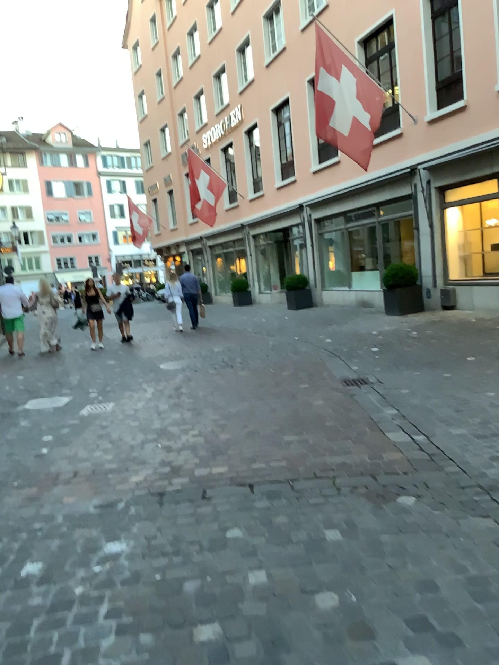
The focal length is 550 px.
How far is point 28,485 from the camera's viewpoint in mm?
3729

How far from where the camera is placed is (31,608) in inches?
88.1

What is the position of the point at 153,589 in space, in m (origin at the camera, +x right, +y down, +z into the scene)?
(-0.39, 1.09, 2.27)

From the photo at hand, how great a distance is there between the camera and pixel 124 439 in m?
4.62

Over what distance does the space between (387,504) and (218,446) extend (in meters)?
1.56

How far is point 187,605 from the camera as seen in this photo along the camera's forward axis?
214 cm

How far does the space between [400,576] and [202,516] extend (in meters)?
1.12

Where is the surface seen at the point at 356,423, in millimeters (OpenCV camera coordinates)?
(858, 783, 4406)

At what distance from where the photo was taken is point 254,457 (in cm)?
383

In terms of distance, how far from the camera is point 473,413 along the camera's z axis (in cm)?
436

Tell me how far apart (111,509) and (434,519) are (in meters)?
1.76

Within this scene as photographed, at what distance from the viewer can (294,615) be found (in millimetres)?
2014

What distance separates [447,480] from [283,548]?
3.89 ft

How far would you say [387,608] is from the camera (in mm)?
2023

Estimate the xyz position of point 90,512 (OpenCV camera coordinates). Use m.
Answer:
(-0.90, 1.07, 3.16)

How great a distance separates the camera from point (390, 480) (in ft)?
10.6
